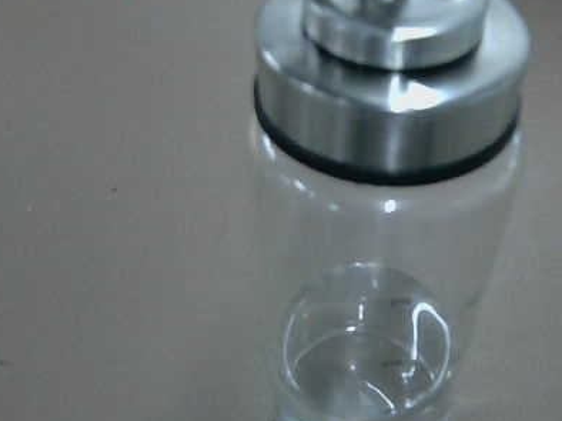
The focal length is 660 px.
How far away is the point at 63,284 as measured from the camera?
286 millimetres

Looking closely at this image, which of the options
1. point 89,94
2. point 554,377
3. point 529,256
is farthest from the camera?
point 89,94

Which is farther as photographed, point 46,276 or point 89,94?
point 89,94

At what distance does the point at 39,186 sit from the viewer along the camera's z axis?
326 millimetres

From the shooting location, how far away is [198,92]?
37.2cm

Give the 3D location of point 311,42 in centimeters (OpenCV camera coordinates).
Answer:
(0.5, -2.8, 11.1)

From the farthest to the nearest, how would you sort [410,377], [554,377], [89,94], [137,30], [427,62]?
1. [137,30]
2. [89,94]
3. [554,377]
4. [410,377]
5. [427,62]

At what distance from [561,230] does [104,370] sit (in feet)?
0.680

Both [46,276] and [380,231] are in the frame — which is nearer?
[380,231]

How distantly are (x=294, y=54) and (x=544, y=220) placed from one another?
0.228 m

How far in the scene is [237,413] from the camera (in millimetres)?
243

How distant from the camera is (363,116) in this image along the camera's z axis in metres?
0.106

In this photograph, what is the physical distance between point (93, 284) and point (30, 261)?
32mm

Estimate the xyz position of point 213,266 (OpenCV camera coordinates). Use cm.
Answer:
(-2.9, 2.4, 29.0)

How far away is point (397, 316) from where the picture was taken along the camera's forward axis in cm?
14.2

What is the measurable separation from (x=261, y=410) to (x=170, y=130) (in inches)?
6.49

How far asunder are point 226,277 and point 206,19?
20.0 centimetres

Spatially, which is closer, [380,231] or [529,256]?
[380,231]

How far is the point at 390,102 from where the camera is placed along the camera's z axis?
0.106m

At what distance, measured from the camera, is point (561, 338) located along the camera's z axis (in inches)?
10.13

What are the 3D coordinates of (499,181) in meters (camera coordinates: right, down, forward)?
(0.107, -0.014, 0.316)

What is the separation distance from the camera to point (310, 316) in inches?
5.91

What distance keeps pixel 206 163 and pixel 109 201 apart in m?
0.050
